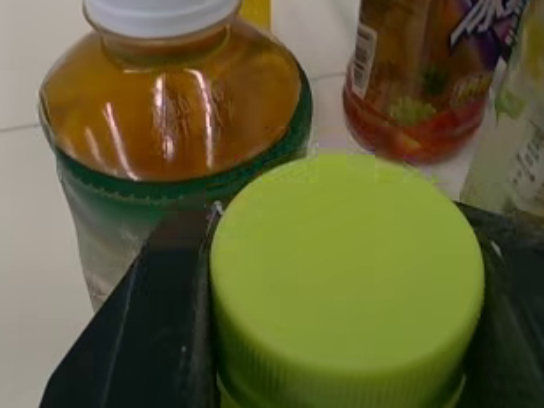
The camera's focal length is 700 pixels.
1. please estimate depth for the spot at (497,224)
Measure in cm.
about 8.3 cm
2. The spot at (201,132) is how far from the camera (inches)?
about 5.5 in
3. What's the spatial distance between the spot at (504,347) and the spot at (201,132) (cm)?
about 8.4 cm
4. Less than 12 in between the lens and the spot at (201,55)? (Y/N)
Y
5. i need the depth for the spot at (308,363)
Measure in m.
about 0.069 m
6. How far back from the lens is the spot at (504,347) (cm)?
about 6.9 cm
